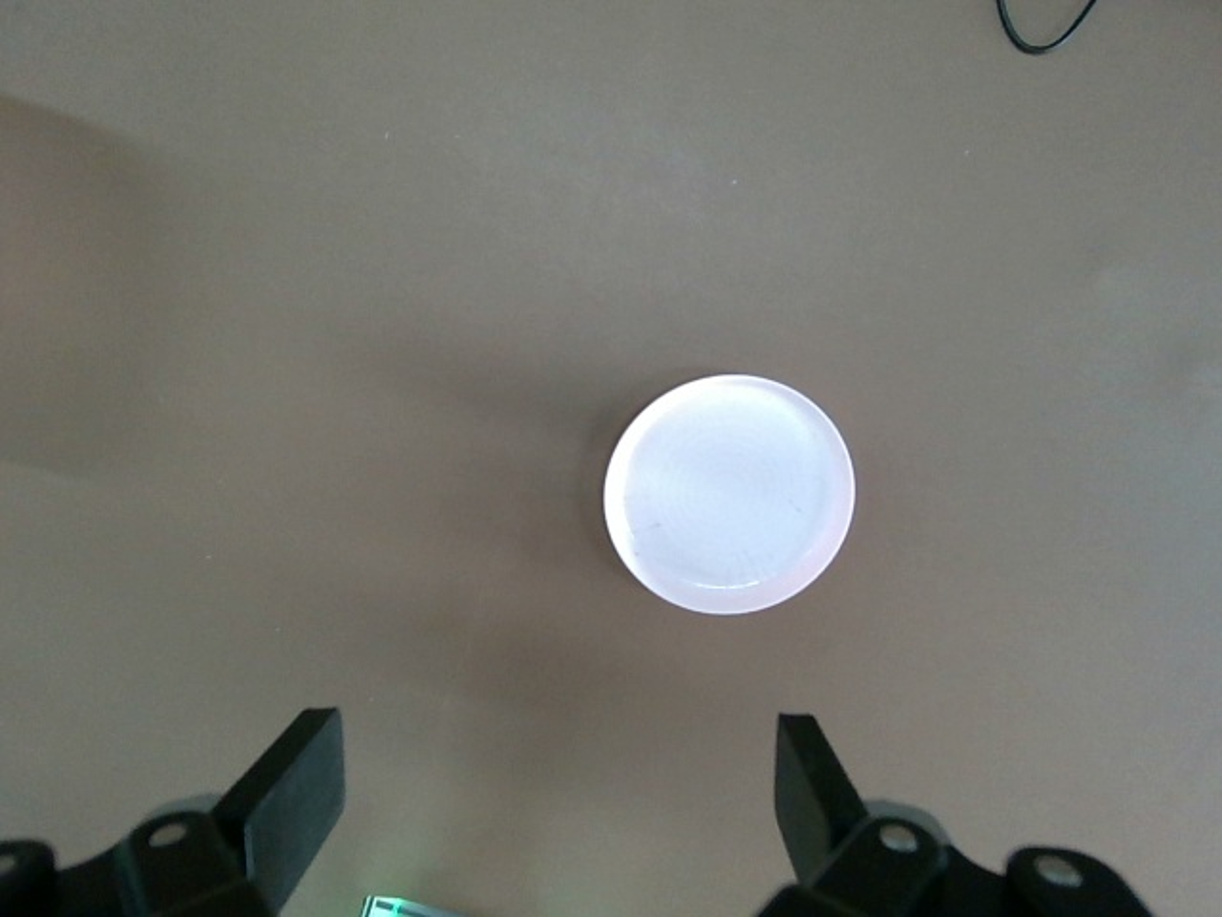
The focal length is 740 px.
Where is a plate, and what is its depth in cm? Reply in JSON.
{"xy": [728, 495], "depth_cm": 56.4}
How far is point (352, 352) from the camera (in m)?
0.543
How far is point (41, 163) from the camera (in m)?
0.513
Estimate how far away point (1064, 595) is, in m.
0.587
